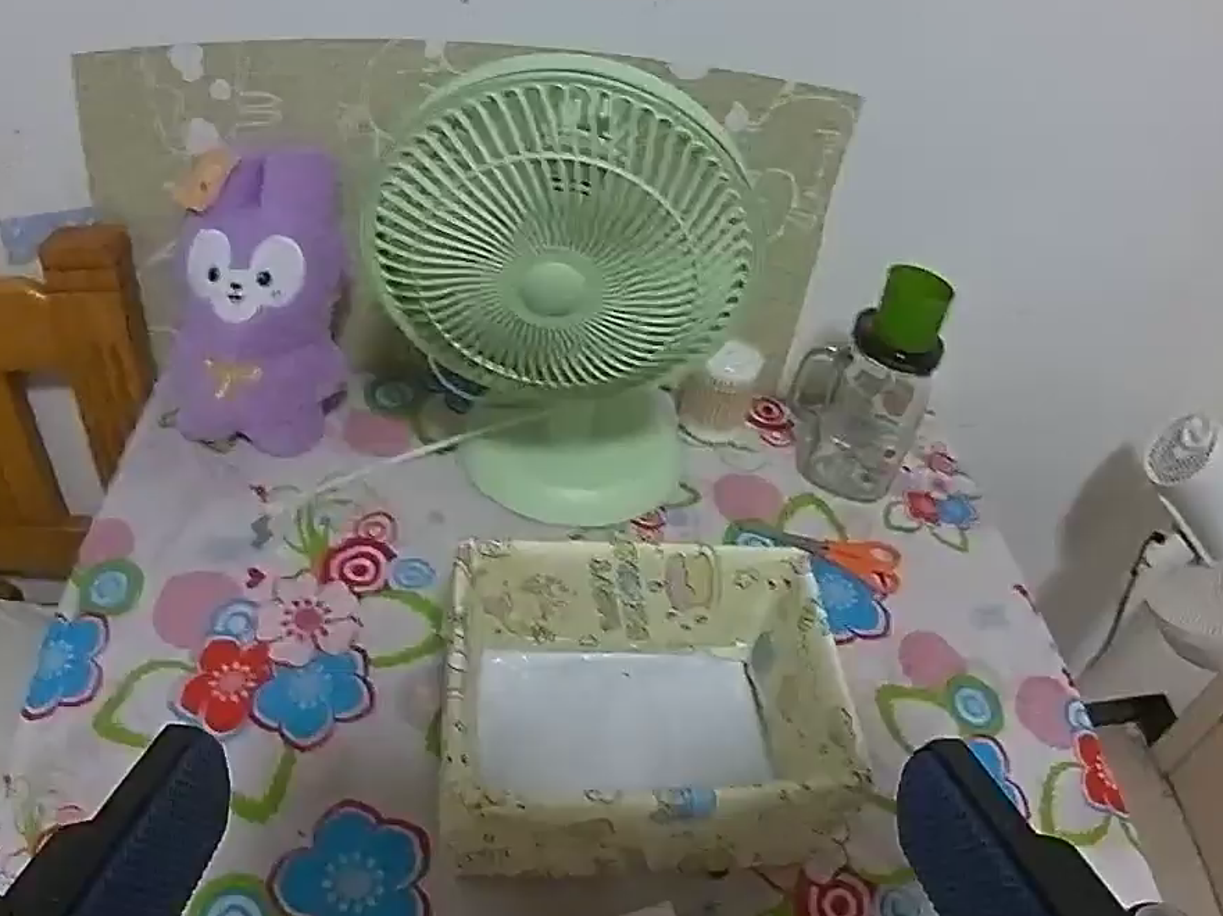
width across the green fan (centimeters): 21
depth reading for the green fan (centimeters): 41
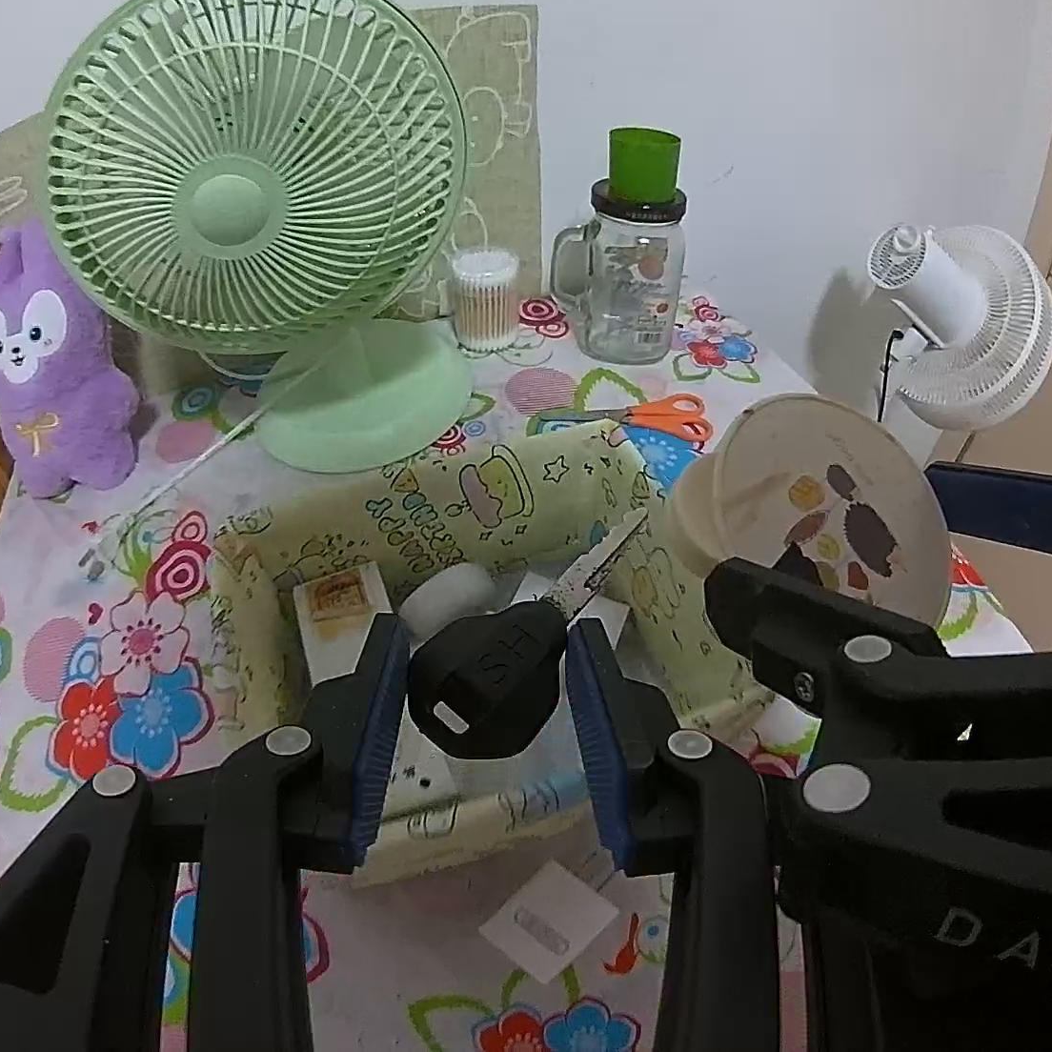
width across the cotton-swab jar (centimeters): 6
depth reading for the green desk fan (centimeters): 20
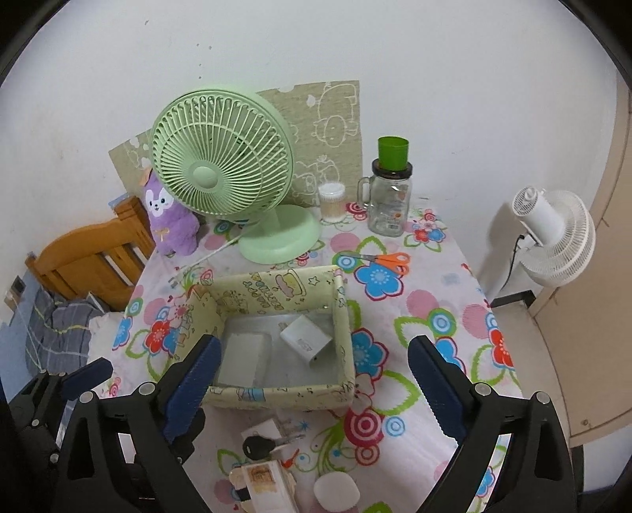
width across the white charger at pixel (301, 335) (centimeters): 5
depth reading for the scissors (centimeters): 41
